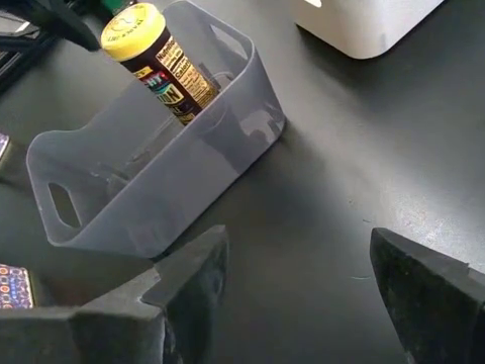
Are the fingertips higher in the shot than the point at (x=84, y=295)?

Yes

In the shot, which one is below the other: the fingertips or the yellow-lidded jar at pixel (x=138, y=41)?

The fingertips

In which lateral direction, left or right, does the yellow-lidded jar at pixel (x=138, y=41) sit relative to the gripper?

Left

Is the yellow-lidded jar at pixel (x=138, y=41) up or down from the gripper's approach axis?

Up

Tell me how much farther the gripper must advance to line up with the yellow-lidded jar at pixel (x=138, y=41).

15.6 centimeters

